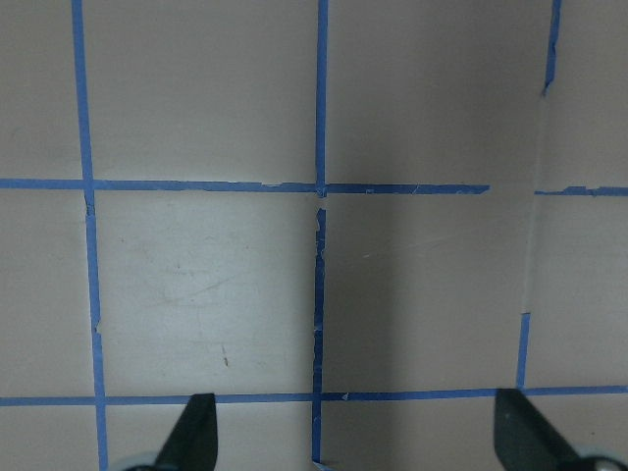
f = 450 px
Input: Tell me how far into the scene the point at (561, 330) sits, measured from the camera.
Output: About 53.7 cm from the camera.
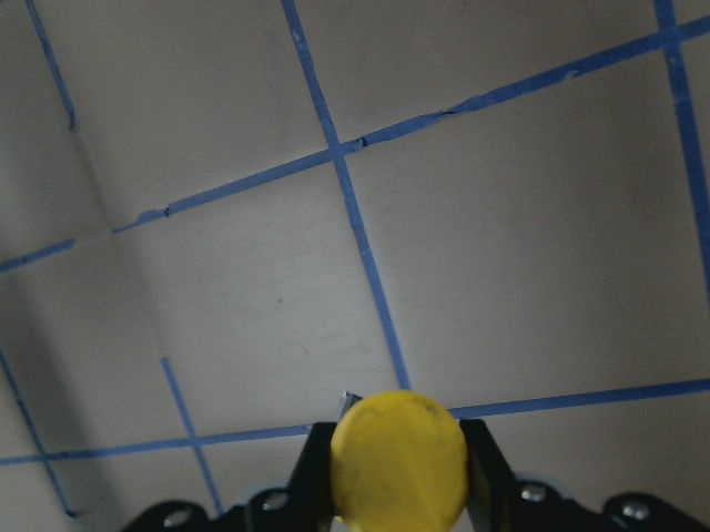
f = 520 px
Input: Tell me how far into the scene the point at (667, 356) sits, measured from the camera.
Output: About 36.5 cm from the camera.
